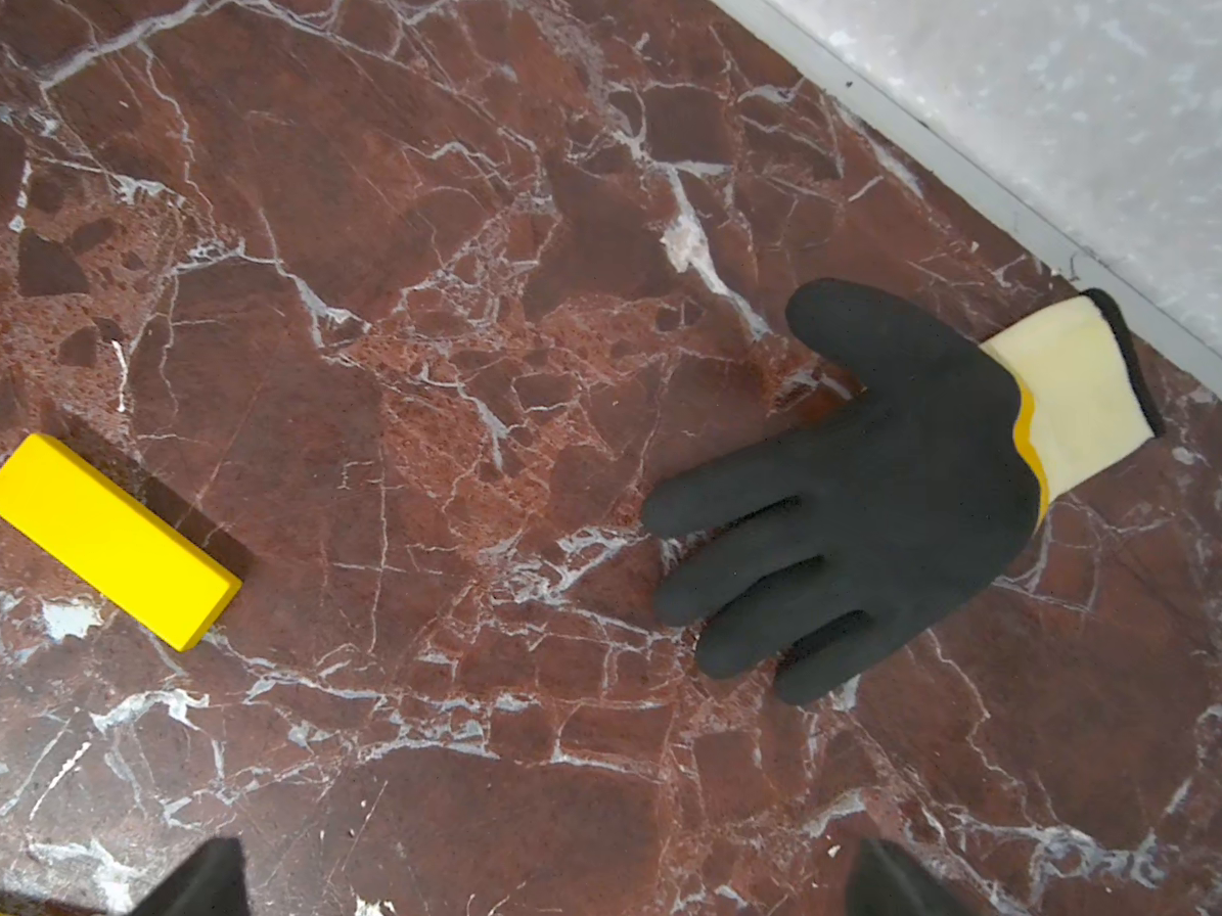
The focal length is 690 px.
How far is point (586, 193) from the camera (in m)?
0.312
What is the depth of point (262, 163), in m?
0.293
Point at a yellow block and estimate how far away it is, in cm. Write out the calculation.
Position in the image: (110, 540)
Edges: (6, 461), (215, 621)
Size in the image = sqrt((215 - 6)^2 + (621 - 461)^2) = 263 px
Actual size ≈ 9.4 cm
Depth = focal length * actual size / size in the image = 690 * 9.4 / 263 = 24.7 cm
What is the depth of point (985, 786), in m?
0.313
